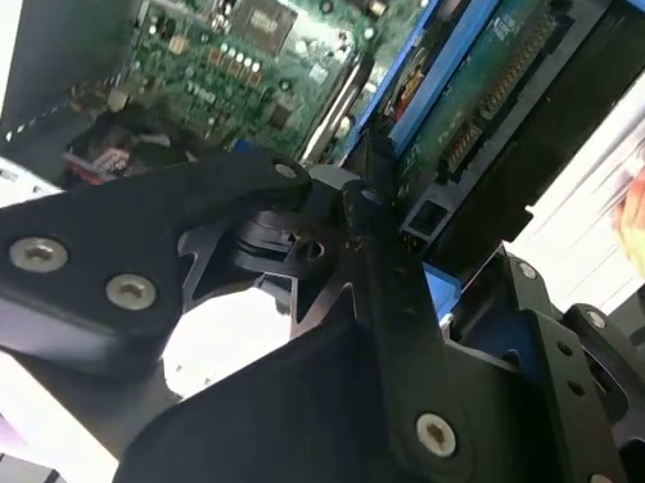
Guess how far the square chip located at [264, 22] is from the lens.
407 millimeters from the camera.

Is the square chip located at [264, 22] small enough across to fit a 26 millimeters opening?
No

